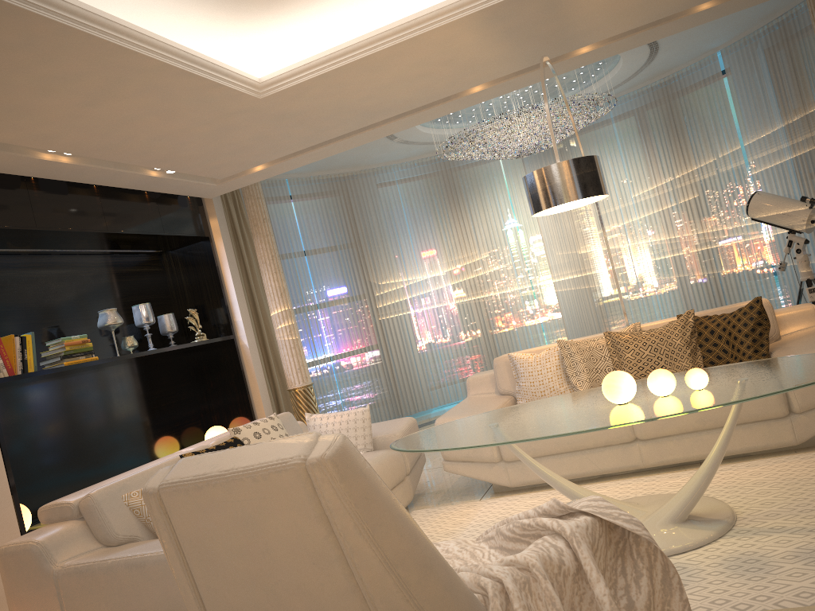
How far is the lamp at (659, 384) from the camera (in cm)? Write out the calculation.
Endpoints: (646, 382), (676, 382)
Actual span ≈ 12.4 cm
Span in pixels = 676 - 646 = 30 px
Focal length ≈ 710 px
Distance = focal length * actual span / span in pixels = 710 * 12.4 / 30 = 293.5 cm
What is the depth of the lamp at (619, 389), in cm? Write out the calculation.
Endpoints: (601, 387), (636, 387)
Actual span ≈ 15.1 cm
Span in pixels = 636 - 601 = 35 px
Distance = focal length * actual span / span in pixels = 710 * 15.1 / 35 = 306.3 cm
